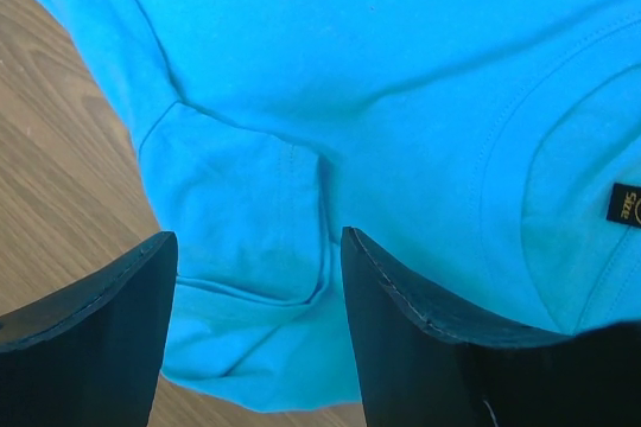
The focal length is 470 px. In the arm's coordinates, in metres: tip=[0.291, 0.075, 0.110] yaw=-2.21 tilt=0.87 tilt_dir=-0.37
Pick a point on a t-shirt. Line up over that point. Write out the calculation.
T-shirt: pixel (416, 69)
Going straight down, the gripper lands at: (313, 213)
Offset right in the picture ~ 0.047 m
Offset up in the picture ~ 0.065 m
Picture right, in the arm's axes = (cos(yaw), sin(yaw)) = (cos(-2.21), sin(-2.21)) = (-0.597, -0.803)
Picture up, in the arm's axes = (-sin(yaw), cos(yaw)) = (0.803, -0.597)
Move = offset right * picture right + offset up * picture up = 0.047 * (-0.597, -0.803) + 0.065 * (0.803, -0.597) = (0.024, -0.077) m
New position = tip + move = (0.291, 0.075) + (0.024, -0.077) = (0.315, -0.002) m
Distance to move = sqrt(0.024**2 + (-0.077)**2) = 0.081 m
Lined up before moving (within 0.02 m)? 0.081 >= 0.02, so no
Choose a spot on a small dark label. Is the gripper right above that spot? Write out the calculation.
Small dark label: pixel (632, 201)
Going straight down, the gripper lands at: (313, 213)
Offset right in the picture ~ 0.132 m
Offset up in the picture ~ 0.007 m
Picture right, in the arm's axes = (cos(yaw), sin(yaw)) = (cos(-2.21), sin(-2.21)) = (-0.597, -0.803)
Picture up, in the arm's axes = (-sin(yaw), cos(yaw)) = (0.803, -0.597)
Move = offset right * picture right + offset up * picture up = 0.132 * (-0.597, -0.803) + 0.007 * (0.803, -0.597) = (-0.073, -0.110) m
New position = tip + move = (0.291, 0.075) + (-0.073, -0.110) = (0.218, -0.035) m
Distance to move = sqrt((-0.073)**2 + (-0.110)**2) = 0.132 m
Lined up (within 0.02 m)? 0.132 >= 0.02, so no
